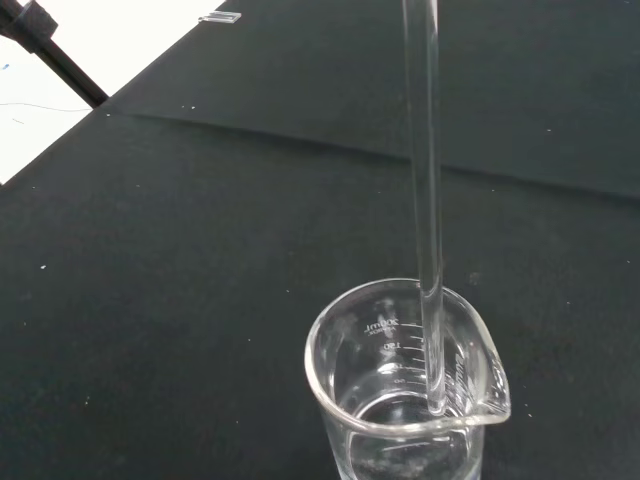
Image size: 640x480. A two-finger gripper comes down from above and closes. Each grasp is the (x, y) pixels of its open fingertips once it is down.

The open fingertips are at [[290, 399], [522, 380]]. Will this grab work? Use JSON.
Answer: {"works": true}

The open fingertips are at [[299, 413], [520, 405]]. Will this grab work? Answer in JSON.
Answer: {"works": true}

